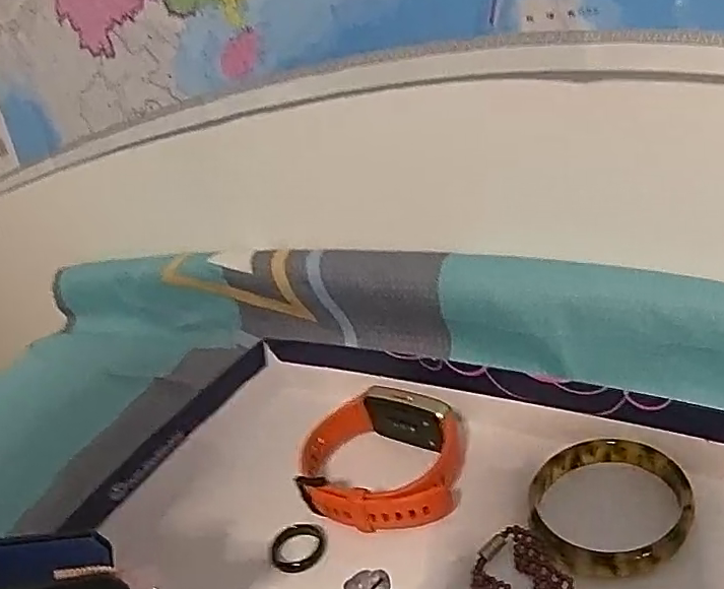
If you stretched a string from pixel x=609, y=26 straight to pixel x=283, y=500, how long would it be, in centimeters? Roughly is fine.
25 centimeters.
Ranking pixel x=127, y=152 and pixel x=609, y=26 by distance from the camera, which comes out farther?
Pixel x=127, y=152.
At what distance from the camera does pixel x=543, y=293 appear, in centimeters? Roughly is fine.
29 centimeters.
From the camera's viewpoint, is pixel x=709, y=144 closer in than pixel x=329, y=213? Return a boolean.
True
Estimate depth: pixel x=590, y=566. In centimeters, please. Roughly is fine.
18 centimeters.
